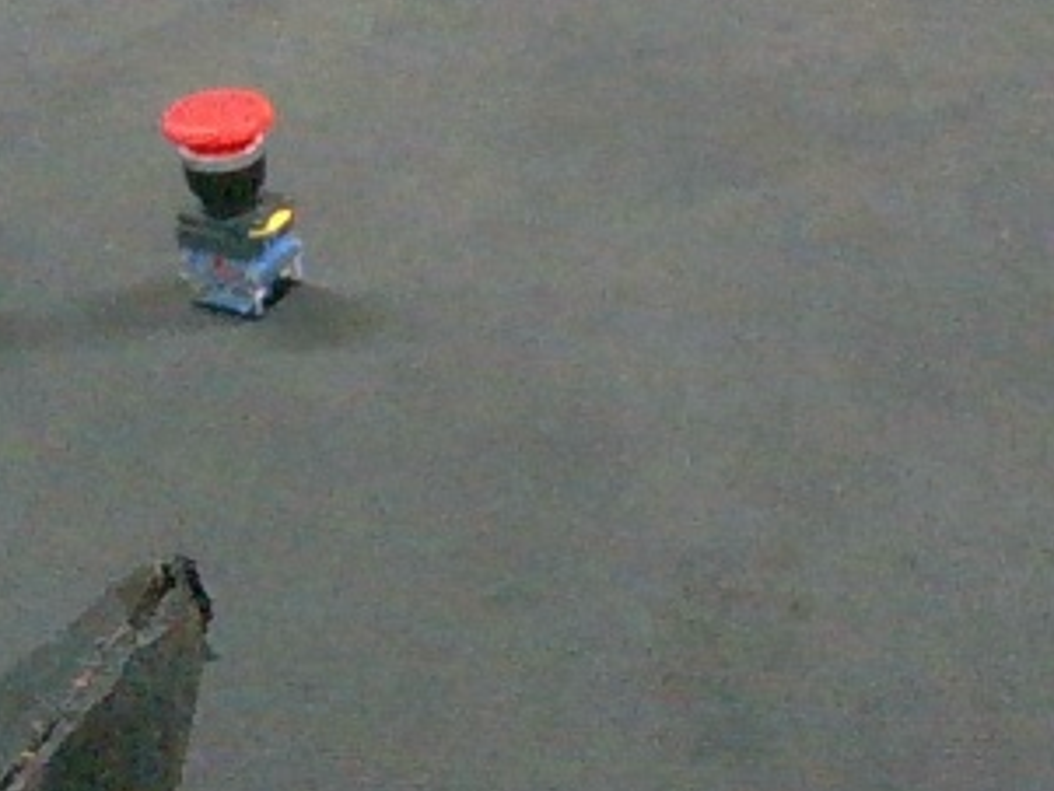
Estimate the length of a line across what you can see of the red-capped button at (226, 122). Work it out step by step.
Real size ≈ 3.9 cm
Edge pixels: (162, 122), (271, 122)
Apparent size = 271 − 162 = 109 px
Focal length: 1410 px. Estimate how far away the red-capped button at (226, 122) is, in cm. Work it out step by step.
Distance = focal length × real size ÷ apparent size = 1410 × 3.9 ÷ 109 = 50.4 cm
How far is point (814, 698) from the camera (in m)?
0.376
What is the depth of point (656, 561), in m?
0.420
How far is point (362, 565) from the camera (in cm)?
41.7
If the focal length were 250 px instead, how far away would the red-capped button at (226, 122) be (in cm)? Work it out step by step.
Distance = focal length × real size ÷ apparent size = 250 × 3.9 ÷ 109 = 8.9 cm
